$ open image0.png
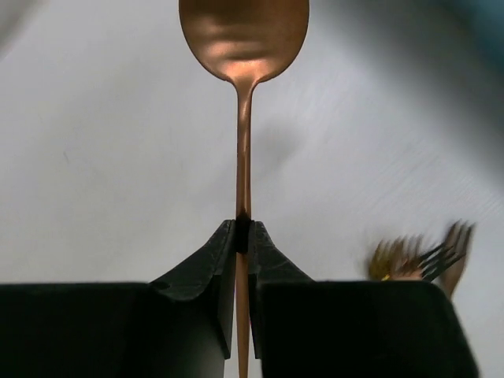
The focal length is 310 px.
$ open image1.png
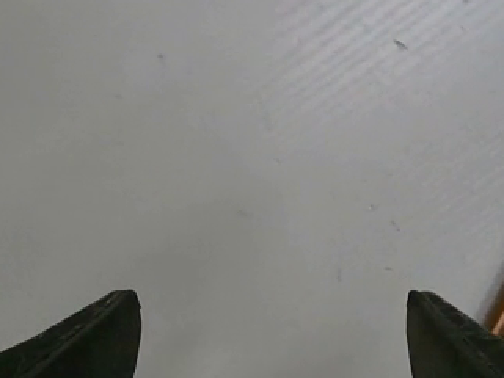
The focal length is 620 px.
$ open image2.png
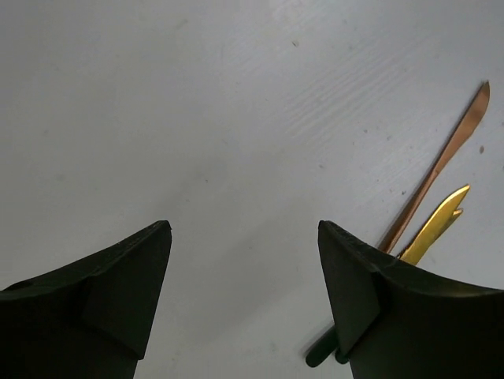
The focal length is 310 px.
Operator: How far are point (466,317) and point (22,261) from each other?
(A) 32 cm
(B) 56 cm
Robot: (A) 32 cm
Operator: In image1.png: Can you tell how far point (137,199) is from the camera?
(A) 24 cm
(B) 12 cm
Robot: (A) 24 cm
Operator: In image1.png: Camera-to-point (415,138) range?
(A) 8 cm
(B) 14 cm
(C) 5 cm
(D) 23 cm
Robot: (D) 23 cm
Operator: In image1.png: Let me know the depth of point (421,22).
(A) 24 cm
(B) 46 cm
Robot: (A) 24 cm
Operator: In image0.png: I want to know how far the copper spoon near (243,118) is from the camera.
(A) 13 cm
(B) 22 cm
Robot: (A) 13 cm
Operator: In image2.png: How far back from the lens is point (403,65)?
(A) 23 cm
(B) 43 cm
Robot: (A) 23 cm
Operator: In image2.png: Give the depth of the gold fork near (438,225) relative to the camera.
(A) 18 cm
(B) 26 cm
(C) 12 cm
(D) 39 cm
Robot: (B) 26 cm
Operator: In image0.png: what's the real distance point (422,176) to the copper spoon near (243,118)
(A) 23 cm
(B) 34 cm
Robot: (A) 23 cm
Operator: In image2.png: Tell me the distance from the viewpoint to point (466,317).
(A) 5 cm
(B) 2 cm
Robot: (A) 5 cm
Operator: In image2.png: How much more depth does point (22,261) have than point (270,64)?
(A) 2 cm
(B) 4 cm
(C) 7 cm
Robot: (B) 4 cm
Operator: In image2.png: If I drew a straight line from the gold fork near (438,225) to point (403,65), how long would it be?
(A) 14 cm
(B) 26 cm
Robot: (A) 14 cm
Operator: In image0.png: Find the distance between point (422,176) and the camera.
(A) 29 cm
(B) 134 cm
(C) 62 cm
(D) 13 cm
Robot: (A) 29 cm
